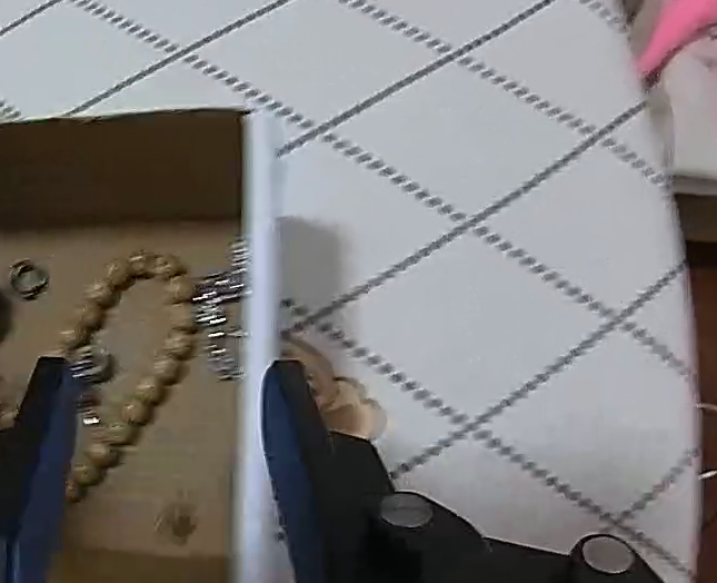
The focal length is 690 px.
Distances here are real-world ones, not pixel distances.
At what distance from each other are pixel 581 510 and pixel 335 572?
15.8 centimetres

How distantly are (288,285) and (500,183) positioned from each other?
82 millimetres

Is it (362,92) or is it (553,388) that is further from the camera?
(362,92)

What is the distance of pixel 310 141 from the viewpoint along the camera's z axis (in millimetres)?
237

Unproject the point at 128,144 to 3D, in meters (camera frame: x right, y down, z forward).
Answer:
(-0.061, -0.039, 0.172)

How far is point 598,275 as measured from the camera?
0.23m

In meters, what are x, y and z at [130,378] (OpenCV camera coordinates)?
(-0.072, 0.029, 0.210)

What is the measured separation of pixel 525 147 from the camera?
24.1cm

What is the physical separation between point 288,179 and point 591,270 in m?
0.11

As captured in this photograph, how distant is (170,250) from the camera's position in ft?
0.73

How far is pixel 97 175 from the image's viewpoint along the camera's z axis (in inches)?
7.41

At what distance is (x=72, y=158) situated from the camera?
6.96 inches

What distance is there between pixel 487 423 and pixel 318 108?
123mm

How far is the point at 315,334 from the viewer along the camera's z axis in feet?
0.72

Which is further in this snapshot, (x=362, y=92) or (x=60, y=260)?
(x=362, y=92)

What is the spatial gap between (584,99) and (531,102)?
0.02 m

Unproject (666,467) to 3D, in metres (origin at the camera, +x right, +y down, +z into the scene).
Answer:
(0.109, 0.061, 0.215)

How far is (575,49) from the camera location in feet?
0.83

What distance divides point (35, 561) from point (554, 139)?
0.718ft

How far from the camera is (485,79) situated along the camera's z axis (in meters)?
0.25

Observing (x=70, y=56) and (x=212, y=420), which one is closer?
(x=212, y=420)
